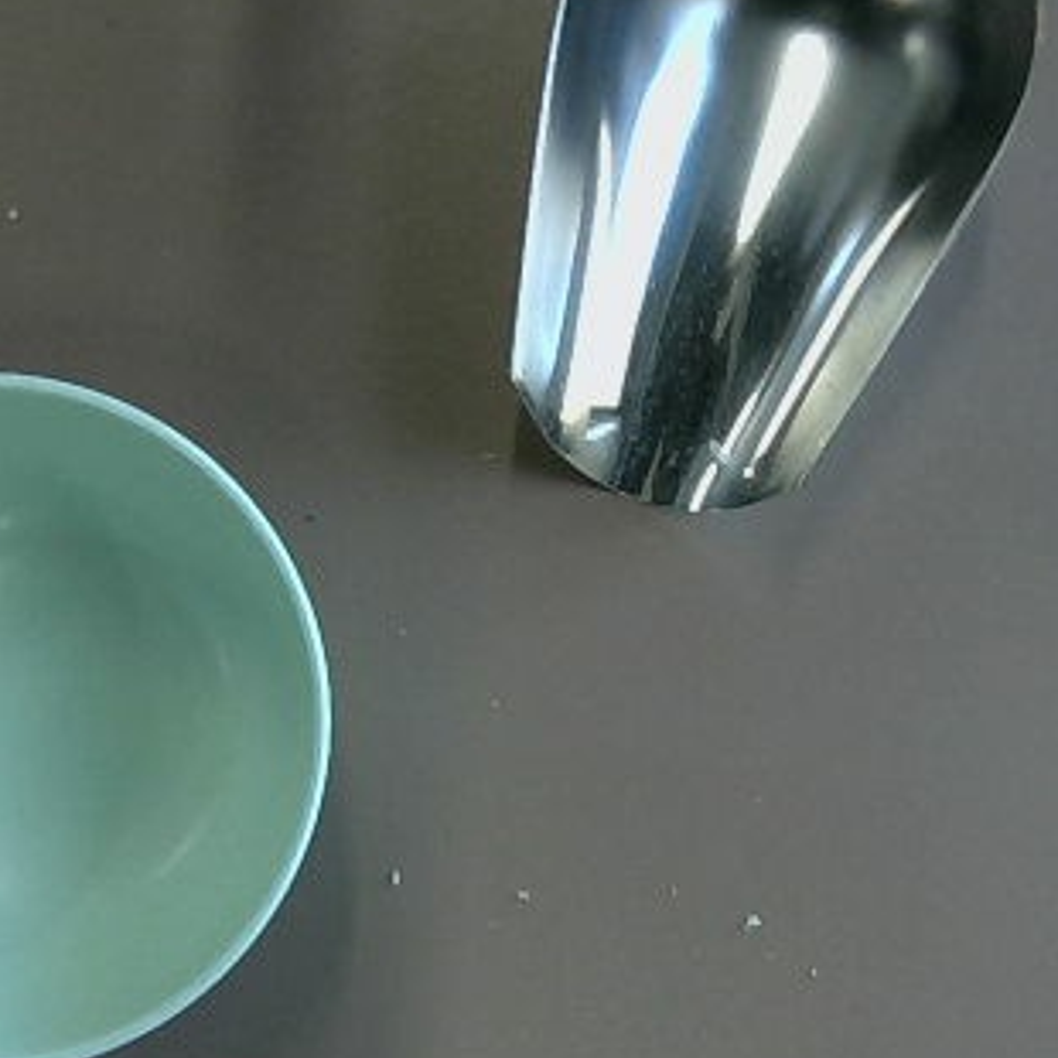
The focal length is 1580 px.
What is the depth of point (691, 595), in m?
0.357
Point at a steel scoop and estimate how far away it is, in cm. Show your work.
Pixel: (769, 155)
Endpoints: (538, 129), (972, 201)
Apparent size = √((972 − 538)² + (201 − 129)²) = 440 px
True size ≈ 9.2 cm
Depth = focal length × true size / apparent size = 1580 × 9.2 / 440 = 33.0 cm
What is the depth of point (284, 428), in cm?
35.9
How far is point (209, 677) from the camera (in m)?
0.354
